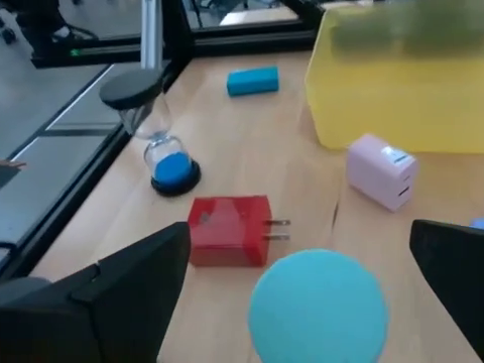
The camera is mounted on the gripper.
In comparison to the mint hourglass cylinder near (318, 305), how is the lavender block near (381, 171) placed relative to the camera: farther or closer?
a: closer
b: farther
b

Vertically in the image, from the lavender block near (381, 171) to the red plug block near (230, 230): up or down?
a: down
b: up
a

In this view, is the lavender block near (381, 171) located to the left of the fingertips?
a: Yes
b: No
b

I need the lavender block near (381, 171) at the red plug block near (230, 230). Do I move it left or right in the picture?
a: right
b: left
b

The mint hourglass cylinder near (318, 305) is the target. Which way does the red plug block near (230, 230) have to move in the image to reach it, right or left?
a: left
b: right
b

Which vertical direction in the image leads the gripper away from the mint hourglass cylinder near (318, 305)?
a: down
b: up
b

Will the fingertips go beyond the red plug block near (230, 230) if the gripper is pushed forward 7 inches?
a: No
b: Yes
b

